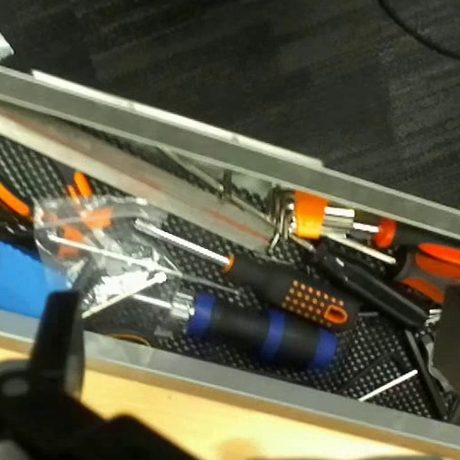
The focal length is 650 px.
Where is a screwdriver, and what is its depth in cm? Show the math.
Pixel: (290, 343)
Opposite edges: (167, 301), (333, 357)
Size in pixels = √((333 − 167)² + (357 − 301)²) = 175 px
Physical size ≈ 13.8 cm
Distance = focal length × physical size / size in pixels = 650 × 13.8 / 175 = 51.3 cm
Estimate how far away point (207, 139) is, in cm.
45.2
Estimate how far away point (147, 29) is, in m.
1.23
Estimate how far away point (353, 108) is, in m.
1.28
